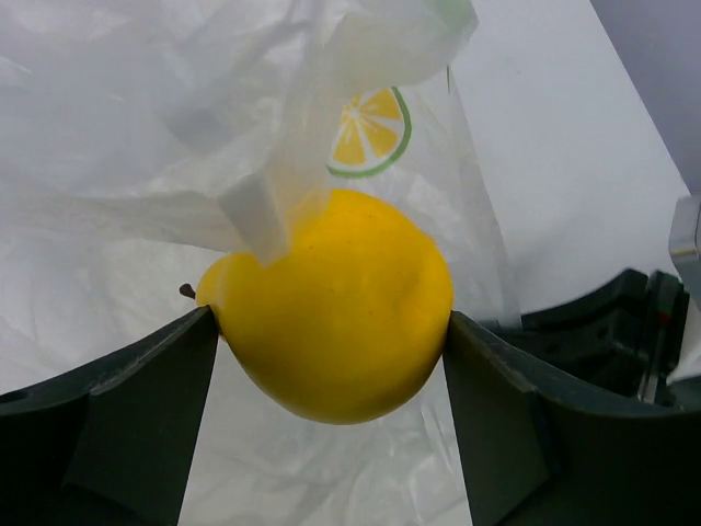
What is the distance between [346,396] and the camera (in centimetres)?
12.0

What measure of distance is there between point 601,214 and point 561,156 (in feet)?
0.273

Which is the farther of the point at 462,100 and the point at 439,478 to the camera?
the point at 462,100

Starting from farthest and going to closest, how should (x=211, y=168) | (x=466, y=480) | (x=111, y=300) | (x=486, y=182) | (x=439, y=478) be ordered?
(x=486, y=182) → (x=439, y=478) → (x=111, y=300) → (x=211, y=168) → (x=466, y=480)

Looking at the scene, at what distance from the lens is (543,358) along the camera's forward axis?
9.15 inches

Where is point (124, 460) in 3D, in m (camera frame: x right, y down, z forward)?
(-0.045, 0.039, 0.087)

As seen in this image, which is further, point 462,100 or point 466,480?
point 462,100

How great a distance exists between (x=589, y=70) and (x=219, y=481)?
59.7 cm

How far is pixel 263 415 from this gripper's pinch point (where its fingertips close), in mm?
202

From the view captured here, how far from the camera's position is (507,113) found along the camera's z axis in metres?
0.458

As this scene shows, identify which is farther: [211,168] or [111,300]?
[111,300]

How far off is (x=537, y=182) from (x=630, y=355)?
30.5 cm

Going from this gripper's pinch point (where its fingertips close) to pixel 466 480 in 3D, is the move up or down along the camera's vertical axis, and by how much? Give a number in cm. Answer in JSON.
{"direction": "down", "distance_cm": 4.2}

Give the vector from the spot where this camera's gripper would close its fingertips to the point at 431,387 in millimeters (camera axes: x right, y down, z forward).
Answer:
(81, 86, 225)

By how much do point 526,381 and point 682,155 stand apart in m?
0.663

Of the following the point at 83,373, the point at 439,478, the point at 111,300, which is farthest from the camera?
the point at 439,478

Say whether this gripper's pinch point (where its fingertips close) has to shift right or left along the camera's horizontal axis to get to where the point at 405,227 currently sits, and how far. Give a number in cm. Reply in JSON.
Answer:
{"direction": "right", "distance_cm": 2.4}

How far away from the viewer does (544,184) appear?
46.1 centimetres

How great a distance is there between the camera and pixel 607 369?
0.670ft

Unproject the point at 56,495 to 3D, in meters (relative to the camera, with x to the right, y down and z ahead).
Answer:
(-0.047, 0.037, 0.068)

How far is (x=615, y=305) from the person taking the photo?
217mm

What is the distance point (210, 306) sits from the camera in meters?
0.142

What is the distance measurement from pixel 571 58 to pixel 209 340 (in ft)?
1.843

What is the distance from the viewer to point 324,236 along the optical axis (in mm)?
122

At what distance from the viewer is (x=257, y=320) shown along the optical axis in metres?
0.121

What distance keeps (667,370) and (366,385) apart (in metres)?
0.160

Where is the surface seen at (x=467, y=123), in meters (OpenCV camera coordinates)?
(0.124, -0.149, 0.435)
